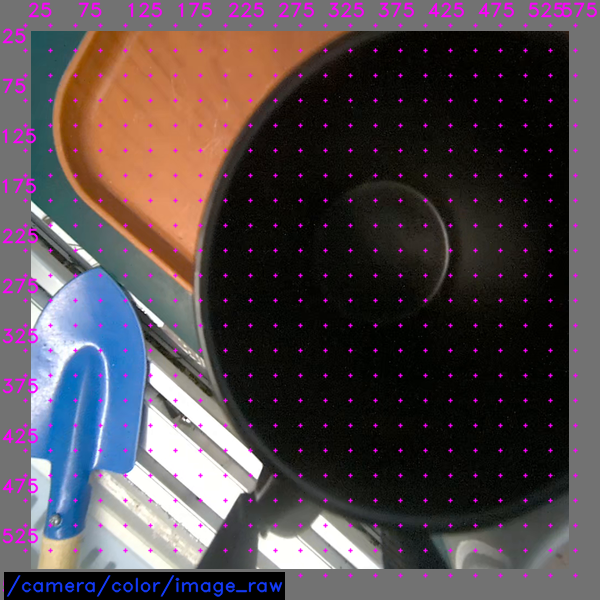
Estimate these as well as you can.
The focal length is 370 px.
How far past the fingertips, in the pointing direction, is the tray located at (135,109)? approx. 0.121 meters
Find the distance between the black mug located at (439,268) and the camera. approx. 0.153 meters
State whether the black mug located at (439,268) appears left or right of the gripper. right
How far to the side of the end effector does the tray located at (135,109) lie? 0.076 meters to the left
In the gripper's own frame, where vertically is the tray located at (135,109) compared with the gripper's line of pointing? 0.084 meters up
